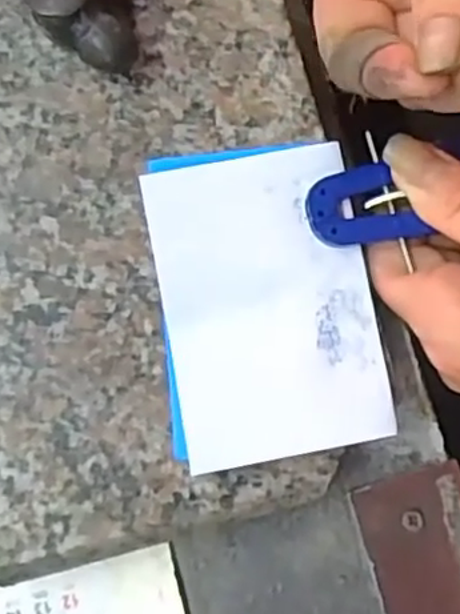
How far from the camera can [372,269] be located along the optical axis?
245mm

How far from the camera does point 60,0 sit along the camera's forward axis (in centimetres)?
23.3

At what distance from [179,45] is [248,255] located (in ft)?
0.246

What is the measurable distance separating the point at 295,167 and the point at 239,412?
0.259 feet

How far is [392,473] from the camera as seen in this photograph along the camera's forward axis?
263 mm

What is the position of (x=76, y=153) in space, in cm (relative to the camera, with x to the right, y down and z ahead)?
(-5.0, -5.0, 25.0)

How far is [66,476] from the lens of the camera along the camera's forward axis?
241 millimetres

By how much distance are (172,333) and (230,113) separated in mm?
74

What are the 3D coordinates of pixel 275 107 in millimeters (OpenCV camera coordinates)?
(15, -66, 252)

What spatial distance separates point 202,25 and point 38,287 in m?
0.102

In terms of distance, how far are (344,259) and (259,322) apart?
3.4 centimetres

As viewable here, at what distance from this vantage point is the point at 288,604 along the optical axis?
0.261 meters

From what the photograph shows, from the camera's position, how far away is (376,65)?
214 millimetres

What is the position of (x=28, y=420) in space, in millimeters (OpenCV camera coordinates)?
(-60, 33, 242)

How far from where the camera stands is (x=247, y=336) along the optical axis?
244 millimetres

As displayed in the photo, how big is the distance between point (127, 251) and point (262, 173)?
0.050 meters

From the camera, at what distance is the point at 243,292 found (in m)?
0.246

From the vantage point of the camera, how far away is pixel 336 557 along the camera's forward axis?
26.2cm
